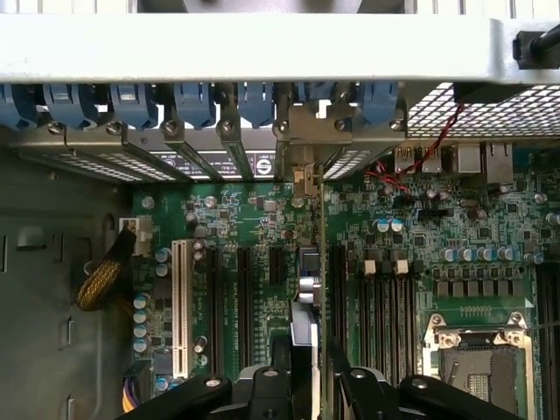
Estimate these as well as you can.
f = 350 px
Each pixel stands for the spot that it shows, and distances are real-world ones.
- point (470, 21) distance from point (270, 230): 16.8 cm
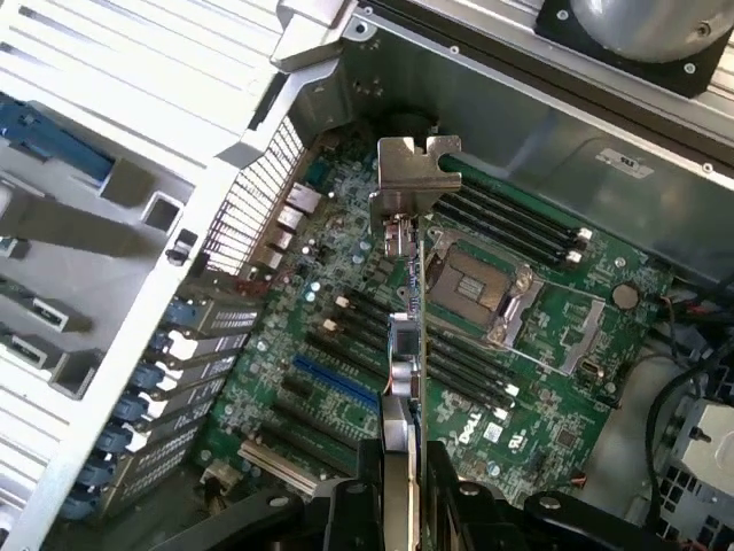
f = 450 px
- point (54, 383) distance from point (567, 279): 41.9 cm
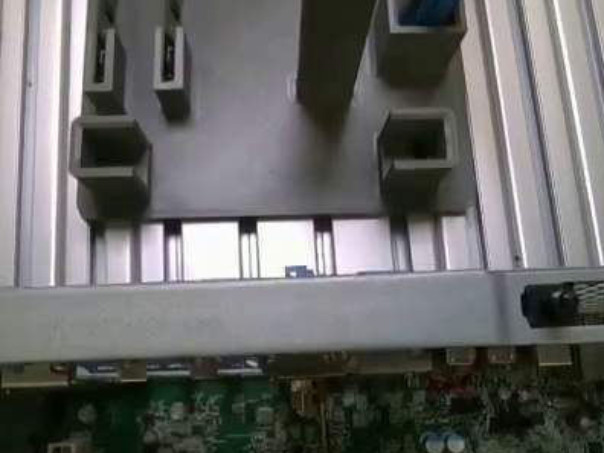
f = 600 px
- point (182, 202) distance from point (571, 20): 24.6 cm
